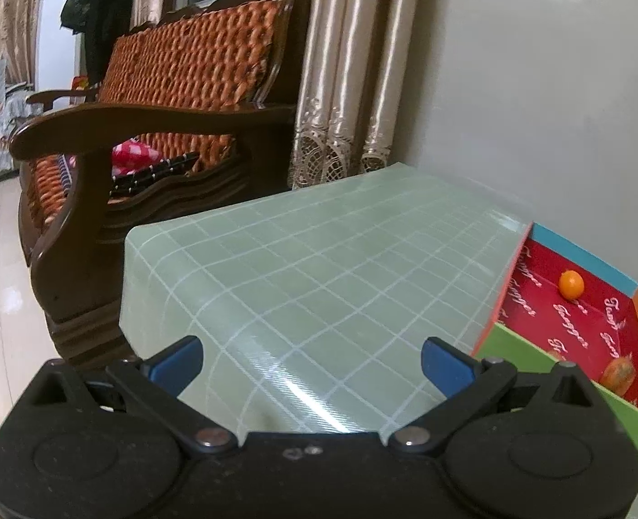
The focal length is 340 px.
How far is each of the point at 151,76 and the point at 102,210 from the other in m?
0.842

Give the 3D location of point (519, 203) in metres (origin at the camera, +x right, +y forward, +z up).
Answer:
(0.372, 0.541, 0.103)

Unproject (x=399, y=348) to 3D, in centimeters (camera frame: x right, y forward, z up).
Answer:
(5.5, 22.0, -6.1)

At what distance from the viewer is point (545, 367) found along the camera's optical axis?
148 mm

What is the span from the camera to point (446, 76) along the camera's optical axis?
55.5 centimetres

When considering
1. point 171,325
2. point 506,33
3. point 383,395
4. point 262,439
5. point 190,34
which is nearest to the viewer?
point 262,439

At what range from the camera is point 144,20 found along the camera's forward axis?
123.0cm

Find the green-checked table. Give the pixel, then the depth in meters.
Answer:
(322, 269), 0.289 meters

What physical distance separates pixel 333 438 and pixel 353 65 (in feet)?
2.011

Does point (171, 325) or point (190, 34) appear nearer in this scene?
point (171, 325)

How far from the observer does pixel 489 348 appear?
0.170 metres

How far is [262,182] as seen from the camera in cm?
75.3

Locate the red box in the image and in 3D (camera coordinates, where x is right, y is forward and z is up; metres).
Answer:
(594,328), at (0.290, 0.262, -0.073)

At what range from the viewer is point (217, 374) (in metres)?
0.211

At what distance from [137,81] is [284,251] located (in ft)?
4.212

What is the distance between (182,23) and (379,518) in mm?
1291

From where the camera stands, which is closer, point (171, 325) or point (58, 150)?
point (171, 325)

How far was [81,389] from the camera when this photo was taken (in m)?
0.067

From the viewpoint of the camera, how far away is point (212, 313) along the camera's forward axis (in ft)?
0.737
